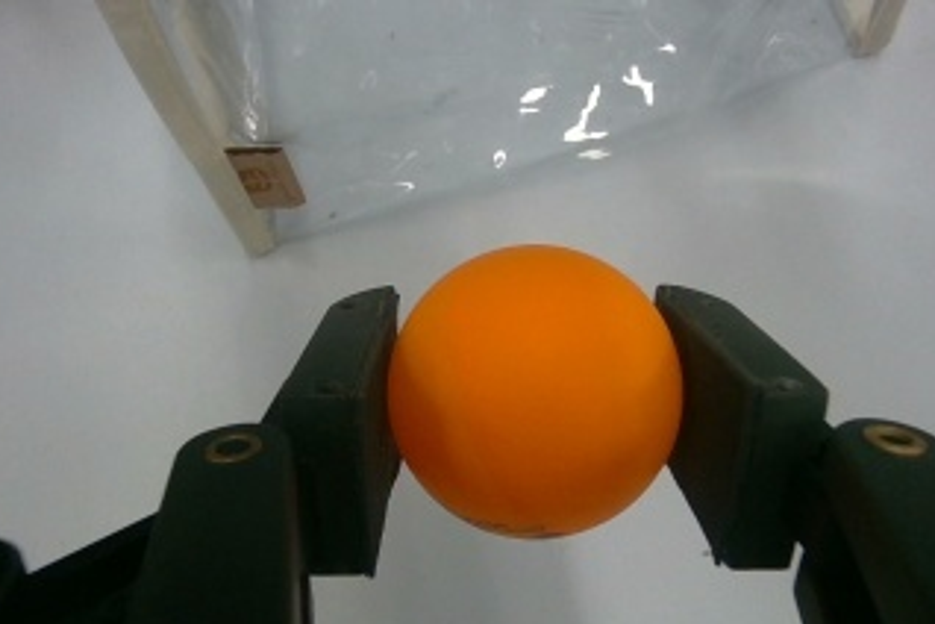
Which item is bigger in physical size, the small tan label near (260, 163) or the orange ball near (536, 375)?
The orange ball.
Relative to the photo, should the orange ball near (536, 375) be pushed down or up so it arrives at the small tan label near (260, 163)?
Up.
From the camera's view, compared with the orange ball near (536, 375), is the small tan label near (260, 163) right or left?
Left.
In this wrist-camera image, is the small tan label near (260, 163) farther from the camera than the orange ball near (536, 375) or closer to it?
Farther.
